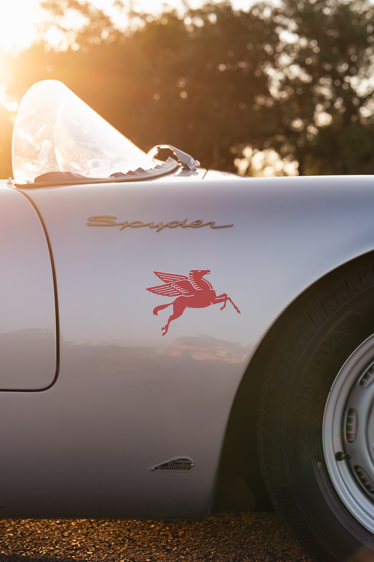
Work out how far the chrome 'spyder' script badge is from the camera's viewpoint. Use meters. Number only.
1.38
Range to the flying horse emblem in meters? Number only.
1.34
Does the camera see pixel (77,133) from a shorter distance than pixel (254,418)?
no
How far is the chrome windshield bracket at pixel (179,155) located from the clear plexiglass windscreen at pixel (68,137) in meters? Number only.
0.32
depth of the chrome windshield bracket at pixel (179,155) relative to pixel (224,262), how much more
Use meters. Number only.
0.57
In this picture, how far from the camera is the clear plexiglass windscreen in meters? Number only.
1.70
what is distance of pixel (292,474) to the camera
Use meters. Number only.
1.38
